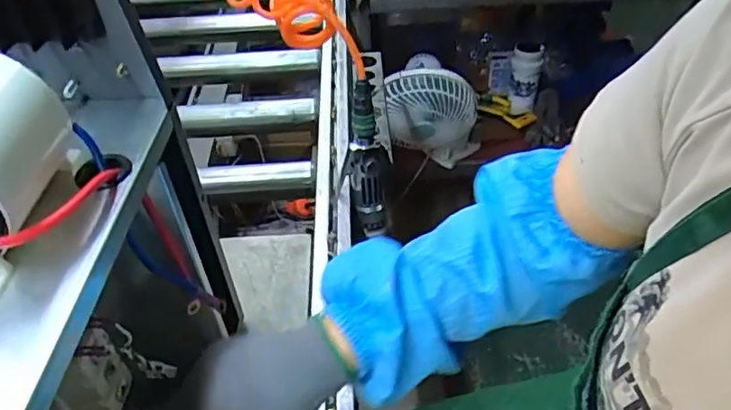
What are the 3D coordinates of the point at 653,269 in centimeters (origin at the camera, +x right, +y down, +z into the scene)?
(13.8, 3.1, 27.4)

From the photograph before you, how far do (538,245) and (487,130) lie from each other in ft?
2.990

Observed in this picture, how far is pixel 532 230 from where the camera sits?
38.6 centimetres

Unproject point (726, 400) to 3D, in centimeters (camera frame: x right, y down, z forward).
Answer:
(14.5, 7.8, 23.0)

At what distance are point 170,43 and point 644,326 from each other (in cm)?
98.8

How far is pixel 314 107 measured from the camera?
821mm

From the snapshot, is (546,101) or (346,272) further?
(546,101)

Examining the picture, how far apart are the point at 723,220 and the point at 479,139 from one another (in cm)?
104.1

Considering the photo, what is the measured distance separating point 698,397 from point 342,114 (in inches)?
23.40

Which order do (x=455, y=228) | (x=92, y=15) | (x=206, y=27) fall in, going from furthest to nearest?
(x=206, y=27) → (x=455, y=228) → (x=92, y=15)

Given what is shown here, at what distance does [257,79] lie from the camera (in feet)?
3.161

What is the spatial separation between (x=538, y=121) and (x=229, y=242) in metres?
0.881

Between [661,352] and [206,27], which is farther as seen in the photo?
[206,27]

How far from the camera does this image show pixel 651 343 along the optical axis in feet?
0.851

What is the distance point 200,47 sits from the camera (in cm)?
107.8

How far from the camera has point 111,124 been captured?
38.0cm

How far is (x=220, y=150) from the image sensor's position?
115.7 centimetres

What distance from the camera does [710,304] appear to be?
0.240m

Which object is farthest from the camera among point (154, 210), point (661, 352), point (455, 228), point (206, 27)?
point (206, 27)

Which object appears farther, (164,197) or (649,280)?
(164,197)

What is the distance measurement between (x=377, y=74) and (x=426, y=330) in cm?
58.2

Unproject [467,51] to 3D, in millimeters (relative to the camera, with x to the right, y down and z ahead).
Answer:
(271, -407, 1525)

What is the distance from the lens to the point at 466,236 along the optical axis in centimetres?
40.3
